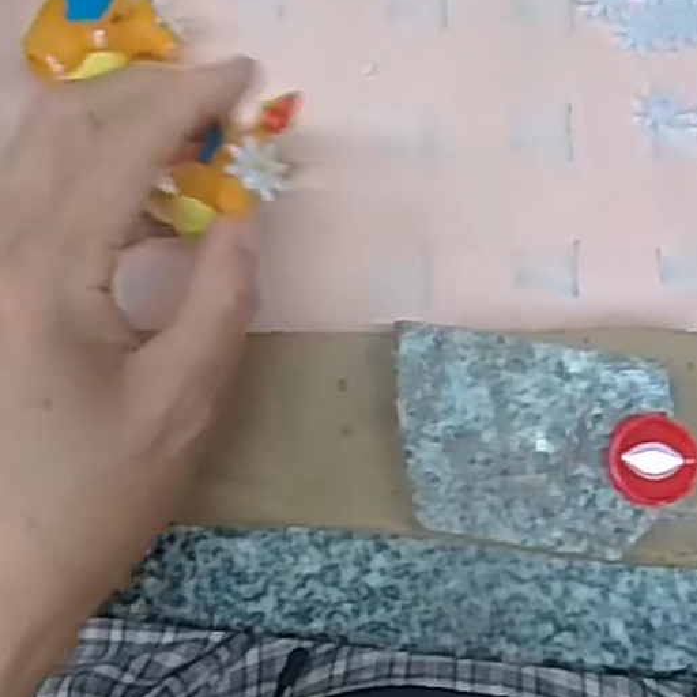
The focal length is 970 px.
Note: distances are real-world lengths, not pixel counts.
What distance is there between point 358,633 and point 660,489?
4.06 inches

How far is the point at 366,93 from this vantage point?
31.5 centimetres

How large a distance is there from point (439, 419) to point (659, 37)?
140mm

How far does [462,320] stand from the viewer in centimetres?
30.2

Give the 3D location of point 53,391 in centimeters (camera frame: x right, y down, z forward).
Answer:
(-6.7, 1.0, 21.8)

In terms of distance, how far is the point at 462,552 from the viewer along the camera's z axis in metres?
0.304

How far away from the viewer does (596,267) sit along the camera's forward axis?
29.9 centimetres

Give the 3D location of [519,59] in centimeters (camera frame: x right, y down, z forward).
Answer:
(5.5, -9.3, 31.4)

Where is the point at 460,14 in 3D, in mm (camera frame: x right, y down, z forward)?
(36, -108, 316)

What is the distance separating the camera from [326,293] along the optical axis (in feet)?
1.002

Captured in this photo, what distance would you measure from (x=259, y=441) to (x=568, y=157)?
0.133 meters

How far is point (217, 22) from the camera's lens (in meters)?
0.311

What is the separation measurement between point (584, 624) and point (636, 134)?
154 millimetres

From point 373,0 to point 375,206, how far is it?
0.223ft

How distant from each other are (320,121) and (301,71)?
0.017m

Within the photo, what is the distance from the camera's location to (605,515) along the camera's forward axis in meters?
0.281

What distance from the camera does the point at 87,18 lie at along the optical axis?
0.979 ft

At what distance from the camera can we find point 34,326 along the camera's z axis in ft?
0.713
